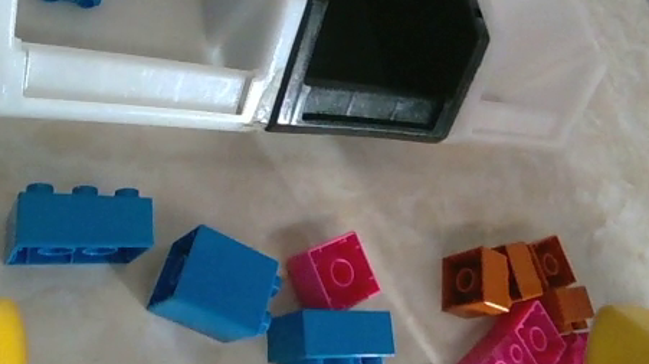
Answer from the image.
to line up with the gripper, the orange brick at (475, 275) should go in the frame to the left.
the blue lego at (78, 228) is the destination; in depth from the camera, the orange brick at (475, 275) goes closer
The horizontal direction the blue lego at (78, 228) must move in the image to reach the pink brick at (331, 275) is right.
